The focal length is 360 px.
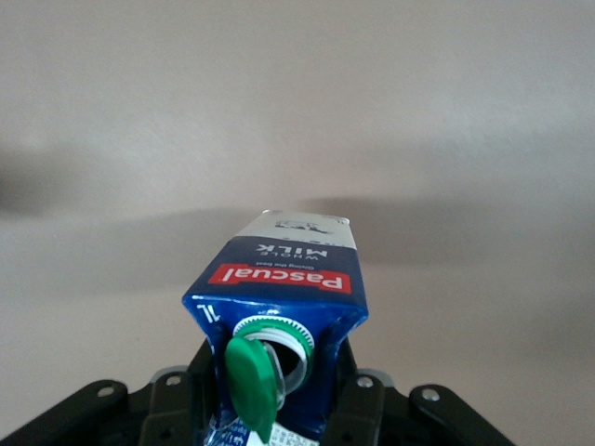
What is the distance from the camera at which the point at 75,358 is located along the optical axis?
0.46 m

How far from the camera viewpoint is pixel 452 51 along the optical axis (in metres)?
0.40

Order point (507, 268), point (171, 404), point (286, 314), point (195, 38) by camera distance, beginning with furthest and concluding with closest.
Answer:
point (507, 268), point (195, 38), point (286, 314), point (171, 404)

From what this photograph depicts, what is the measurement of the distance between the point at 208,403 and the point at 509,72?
1.479 ft

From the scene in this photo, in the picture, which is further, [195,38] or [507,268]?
[507,268]

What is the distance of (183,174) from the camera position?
1.373ft

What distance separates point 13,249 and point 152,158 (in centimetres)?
20.7

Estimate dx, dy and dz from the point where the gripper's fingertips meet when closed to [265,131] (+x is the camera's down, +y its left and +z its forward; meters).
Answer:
(-0.171, 0.030, 0.246)

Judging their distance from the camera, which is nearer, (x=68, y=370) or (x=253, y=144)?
(x=253, y=144)

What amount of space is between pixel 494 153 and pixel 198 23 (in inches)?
14.37

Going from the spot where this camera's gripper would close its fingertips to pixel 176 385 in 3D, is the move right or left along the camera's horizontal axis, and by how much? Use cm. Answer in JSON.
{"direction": "left", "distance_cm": 2.9}

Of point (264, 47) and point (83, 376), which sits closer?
point (264, 47)

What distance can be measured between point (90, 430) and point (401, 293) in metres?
0.40

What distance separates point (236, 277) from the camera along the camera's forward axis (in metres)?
0.14

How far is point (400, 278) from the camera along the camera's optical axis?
450 millimetres

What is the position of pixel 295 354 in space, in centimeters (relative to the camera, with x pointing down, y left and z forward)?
(4.4, 0.2, 12.3)

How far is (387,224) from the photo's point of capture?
0.43m

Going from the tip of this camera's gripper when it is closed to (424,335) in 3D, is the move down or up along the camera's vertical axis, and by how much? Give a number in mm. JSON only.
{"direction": "down", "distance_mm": 79}

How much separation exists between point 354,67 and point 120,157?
0.936 feet

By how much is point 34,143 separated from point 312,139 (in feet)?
1.04

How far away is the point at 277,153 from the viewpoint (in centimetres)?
41.6

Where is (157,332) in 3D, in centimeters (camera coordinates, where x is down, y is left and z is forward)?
(13.4, 18.2, 45.8)

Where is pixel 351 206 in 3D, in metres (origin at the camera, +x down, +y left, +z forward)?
(-0.024, -0.061, 0.431)

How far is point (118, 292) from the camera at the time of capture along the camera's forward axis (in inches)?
17.56

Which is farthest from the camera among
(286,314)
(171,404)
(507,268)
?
(507,268)

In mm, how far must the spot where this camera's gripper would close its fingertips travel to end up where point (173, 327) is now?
336

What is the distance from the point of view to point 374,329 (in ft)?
1.52
